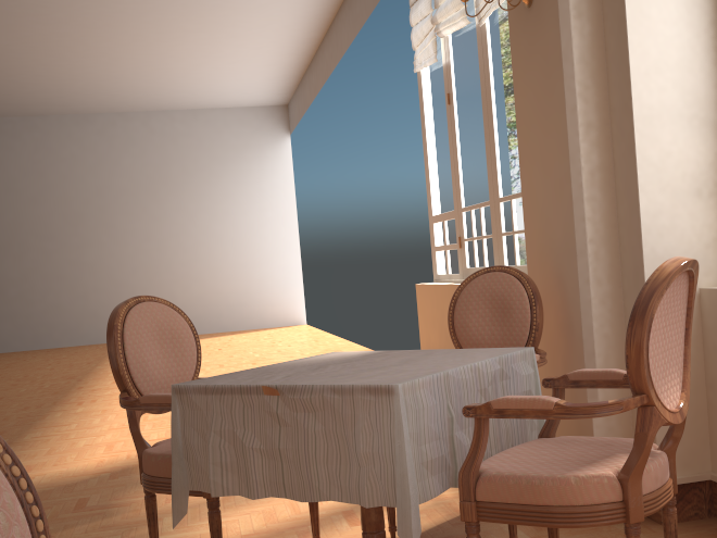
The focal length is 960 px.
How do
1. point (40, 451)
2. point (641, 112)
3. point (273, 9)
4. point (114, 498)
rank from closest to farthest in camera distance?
point (641, 112), point (114, 498), point (40, 451), point (273, 9)

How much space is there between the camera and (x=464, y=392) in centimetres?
256

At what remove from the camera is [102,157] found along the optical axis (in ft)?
56.2

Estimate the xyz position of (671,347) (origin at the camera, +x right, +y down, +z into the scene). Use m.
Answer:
(0.79, 0.20, 2.38)

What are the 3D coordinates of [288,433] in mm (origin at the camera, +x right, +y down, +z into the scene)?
(-183, 431, 2525)

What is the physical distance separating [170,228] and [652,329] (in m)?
15.6

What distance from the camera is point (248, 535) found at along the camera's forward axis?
361 centimetres

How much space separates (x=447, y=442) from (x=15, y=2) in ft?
30.5

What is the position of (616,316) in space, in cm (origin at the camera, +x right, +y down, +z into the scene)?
(92, 17, 340)

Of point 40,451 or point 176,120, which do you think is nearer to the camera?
point 40,451

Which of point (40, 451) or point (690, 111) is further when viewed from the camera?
point (40, 451)

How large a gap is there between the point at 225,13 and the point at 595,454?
9.73 meters

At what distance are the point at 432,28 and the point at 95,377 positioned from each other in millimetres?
5857

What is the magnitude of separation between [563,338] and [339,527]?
3.62 feet

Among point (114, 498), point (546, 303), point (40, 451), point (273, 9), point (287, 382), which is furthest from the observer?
point (273, 9)

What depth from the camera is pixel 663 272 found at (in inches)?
87.4

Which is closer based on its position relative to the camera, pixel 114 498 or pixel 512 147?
pixel 114 498

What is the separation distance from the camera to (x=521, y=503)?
2.31 meters

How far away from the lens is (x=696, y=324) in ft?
10.7

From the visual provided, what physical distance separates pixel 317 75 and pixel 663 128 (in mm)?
10735

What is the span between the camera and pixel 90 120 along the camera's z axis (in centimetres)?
1712

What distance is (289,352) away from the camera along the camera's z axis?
1176 centimetres

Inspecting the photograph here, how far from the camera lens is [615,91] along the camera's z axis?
3.34 meters
